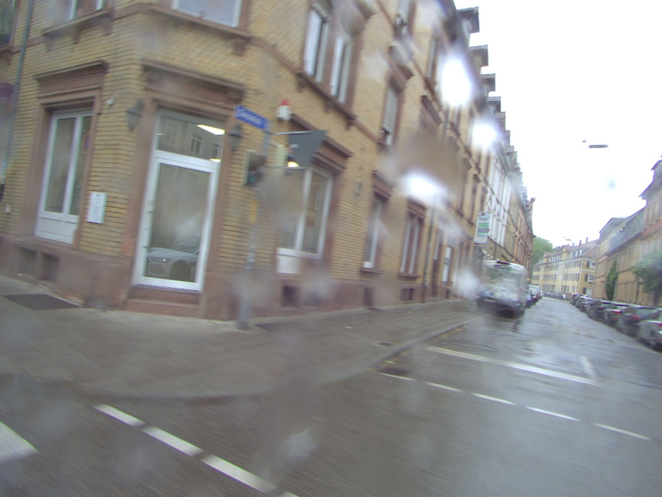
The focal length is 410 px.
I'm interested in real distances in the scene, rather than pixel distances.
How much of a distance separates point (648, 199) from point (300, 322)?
1644 inches

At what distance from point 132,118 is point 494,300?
650 inches

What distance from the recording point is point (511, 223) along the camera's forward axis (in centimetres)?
4542

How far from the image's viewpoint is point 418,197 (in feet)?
51.9

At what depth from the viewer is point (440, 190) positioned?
18.4 meters

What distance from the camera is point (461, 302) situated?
22.6 m

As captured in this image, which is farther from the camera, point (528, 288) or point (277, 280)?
point (528, 288)

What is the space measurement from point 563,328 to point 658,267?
1645 cm

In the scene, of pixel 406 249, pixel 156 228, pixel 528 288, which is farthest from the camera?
pixel 528 288

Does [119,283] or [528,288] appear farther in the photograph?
[528,288]

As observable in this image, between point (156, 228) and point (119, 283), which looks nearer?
point (119, 283)

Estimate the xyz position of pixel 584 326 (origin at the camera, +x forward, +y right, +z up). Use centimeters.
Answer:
(1964, 1268, -376)

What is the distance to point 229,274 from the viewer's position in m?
7.33

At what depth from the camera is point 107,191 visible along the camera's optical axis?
7044mm

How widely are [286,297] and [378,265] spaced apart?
16.1 ft

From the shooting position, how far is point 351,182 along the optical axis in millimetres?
10862

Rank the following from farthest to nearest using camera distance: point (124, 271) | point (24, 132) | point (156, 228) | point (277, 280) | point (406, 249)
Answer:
point (406, 249), point (24, 132), point (277, 280), point (156, 228), point (124, 271)

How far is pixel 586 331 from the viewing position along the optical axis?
16.1 meters

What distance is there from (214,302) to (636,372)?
8.84 metres

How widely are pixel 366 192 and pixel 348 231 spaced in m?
1.39

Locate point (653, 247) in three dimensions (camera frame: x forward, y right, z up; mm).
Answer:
(32184, 26498, 138)

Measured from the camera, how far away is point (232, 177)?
289 inches

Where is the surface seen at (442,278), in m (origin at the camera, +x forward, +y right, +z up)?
(20.62, 5.74, -1.47)
